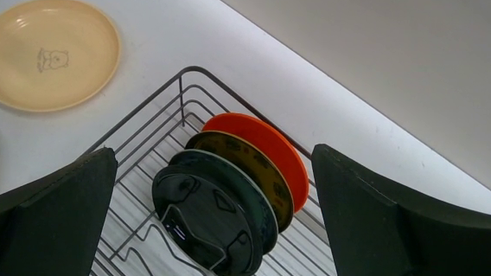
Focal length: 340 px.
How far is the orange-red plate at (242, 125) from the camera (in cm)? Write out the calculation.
Physical size ~ 12.6 cm
Opposite edges: (221, 114), (308, 190)
Apparent size = sqrt((308 - 221)**2 + (190 - 114)**2) = 116 px
Distance from the camera = focal length * physical size / apparent size = 340 * 12.6 / 116 = 36.9 cm
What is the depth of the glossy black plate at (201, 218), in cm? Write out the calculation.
Physical size ~ 14.6 cm
Opposite edges: (157, 174), (254, 272)
Apparent size = sqrt((254 - 157)**2 + (272 - 174)**2) = 138 px
Distance from the camera = focal length * physical size / apparent size = 340 * 14.6 / 138 = 36.0 cm
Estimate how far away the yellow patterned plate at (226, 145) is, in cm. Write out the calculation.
Physical size ~ 13.0 cm
Opposite edges: (203, 131), (293, 212)
Apparent size = sqrt((293 - 203)**2 + (212 - 131)**2) = 121 px
Distance from the camera = focal length * physical size / apparent size = 340 * 13.0 / 121 = 36.5 cm
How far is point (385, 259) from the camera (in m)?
0.08
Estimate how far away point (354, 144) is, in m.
0.54
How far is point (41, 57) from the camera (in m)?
0.51
